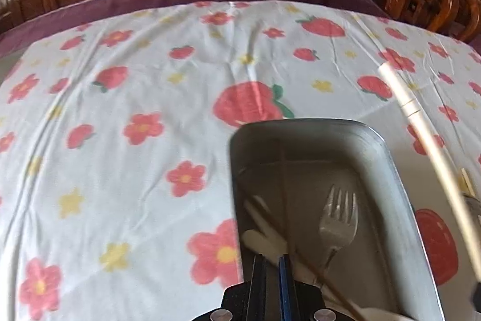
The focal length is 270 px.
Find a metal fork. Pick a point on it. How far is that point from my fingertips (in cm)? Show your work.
Where the fingertips would meet: at (272, 266), depth: about 13.1 cm
Metal fork: at (338, 222), depth: about 18.8 cm
Ahead = object depth - fingertip depth = 18.8 - 13.1 = 5.7 cm
Right of the fingertips: about 4.7 cm
Down from the fingertips: about -1.5 cm
Distance = sqrt(ahead^2 + right^2 + down^2) = sqrt(5.7^2 + 4.7^2 + (-1.5)^2) = 7.5 cm
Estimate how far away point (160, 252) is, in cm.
19.2
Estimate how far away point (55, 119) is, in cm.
24.4
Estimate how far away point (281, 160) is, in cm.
23.3
